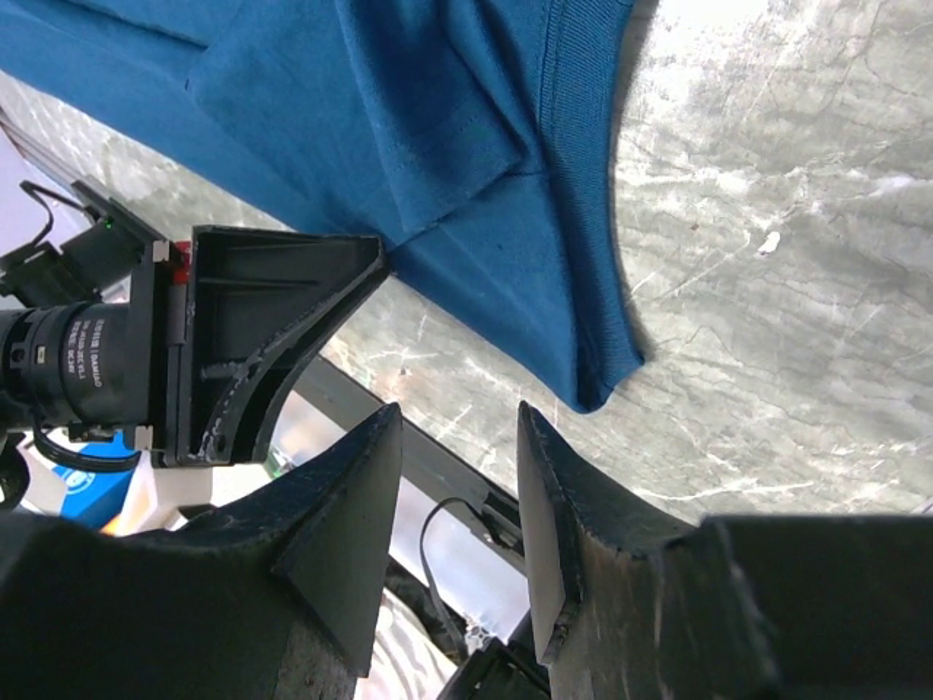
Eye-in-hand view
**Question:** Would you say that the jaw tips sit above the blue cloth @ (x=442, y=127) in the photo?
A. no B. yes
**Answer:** A

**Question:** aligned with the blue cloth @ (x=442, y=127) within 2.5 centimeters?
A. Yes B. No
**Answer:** B

